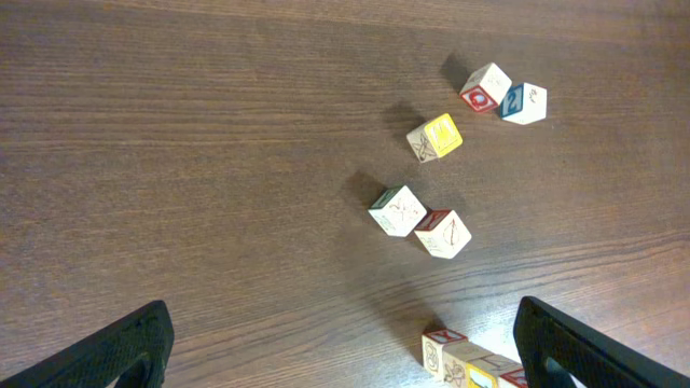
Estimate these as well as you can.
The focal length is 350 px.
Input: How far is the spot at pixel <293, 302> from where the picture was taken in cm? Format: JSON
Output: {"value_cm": 27.6}
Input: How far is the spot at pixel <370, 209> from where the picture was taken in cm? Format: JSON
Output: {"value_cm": 30.1}
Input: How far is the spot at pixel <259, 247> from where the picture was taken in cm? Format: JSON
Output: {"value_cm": 27.0}
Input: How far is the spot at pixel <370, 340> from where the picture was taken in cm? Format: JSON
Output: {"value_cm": 29.6}
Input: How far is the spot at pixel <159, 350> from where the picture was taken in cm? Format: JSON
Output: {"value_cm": 8.9}
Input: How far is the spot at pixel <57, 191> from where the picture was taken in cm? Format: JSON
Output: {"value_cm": 22.8}
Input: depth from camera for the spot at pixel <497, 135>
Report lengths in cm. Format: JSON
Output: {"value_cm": 36.3}
